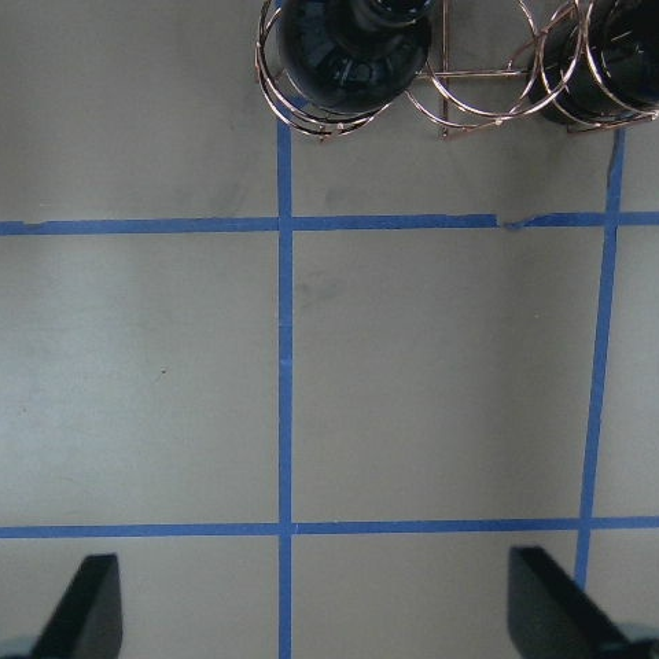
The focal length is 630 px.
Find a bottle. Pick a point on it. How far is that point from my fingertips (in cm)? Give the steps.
Where the fingertips would meet: pixel (310, 564), depth ≈ 16.0 cm
Bottle: pixel (352, 54), depth ≈ 27.1 cm
Ahead = object depth - fingertip depth = 27.1 - 16.0 = 11.1 cm
Right of the fingertips ≈ 2.5 cm
Down from the fingertips ≈ -17.6 cm
Total distance = sqrt(ahead^2 + right^2 + down^2) = sqrt(11.1^2 + 2.5^2 + (-17.6)^2) = 21.0 cm
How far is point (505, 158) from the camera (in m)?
0.452
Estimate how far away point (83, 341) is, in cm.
47.7
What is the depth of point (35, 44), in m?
0.439
